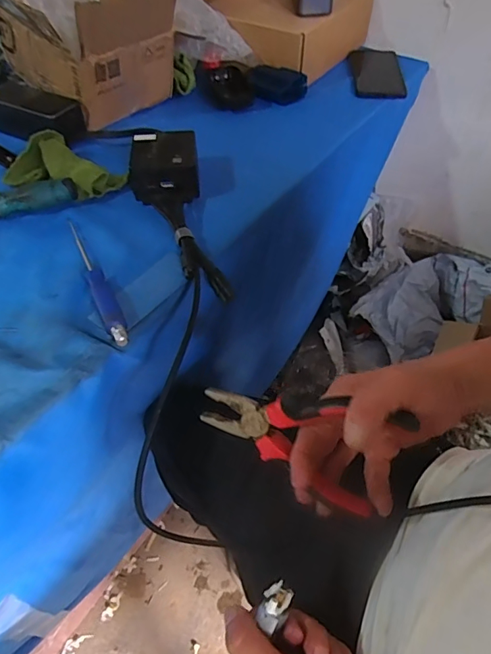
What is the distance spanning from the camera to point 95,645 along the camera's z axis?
0.773 m

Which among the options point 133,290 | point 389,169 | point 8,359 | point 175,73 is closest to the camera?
point 8,359

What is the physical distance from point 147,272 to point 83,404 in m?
0.140

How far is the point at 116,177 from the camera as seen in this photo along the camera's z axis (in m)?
0.539

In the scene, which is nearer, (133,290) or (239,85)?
(133,290)

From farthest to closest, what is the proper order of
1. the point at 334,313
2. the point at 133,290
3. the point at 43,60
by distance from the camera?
the point at 334,313 → the point at 43,60 → the point at 133,290

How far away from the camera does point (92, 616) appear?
2.619 ft

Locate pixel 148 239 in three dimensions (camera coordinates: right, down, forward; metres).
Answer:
(-0.104, -0.094, 0.480)

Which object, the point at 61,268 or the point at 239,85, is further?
the point at 239,85

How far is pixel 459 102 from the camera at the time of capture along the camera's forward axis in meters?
0.773

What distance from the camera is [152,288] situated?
17.03 inches

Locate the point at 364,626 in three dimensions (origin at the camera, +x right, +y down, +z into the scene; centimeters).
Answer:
(8.8, 22.1, 33.2)

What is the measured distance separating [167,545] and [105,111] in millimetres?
762

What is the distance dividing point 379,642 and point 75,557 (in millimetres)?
401

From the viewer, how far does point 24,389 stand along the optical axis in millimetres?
354

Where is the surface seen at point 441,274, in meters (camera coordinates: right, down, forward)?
(0.419, -0.111, 0.958)

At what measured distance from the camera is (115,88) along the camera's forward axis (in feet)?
1.956

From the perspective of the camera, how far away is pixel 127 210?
20.04 inches

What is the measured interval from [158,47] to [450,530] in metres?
0.639

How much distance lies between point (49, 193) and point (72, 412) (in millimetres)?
253

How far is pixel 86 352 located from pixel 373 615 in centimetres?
29.9

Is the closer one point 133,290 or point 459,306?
point 133,290

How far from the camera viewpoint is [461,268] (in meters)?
0.935
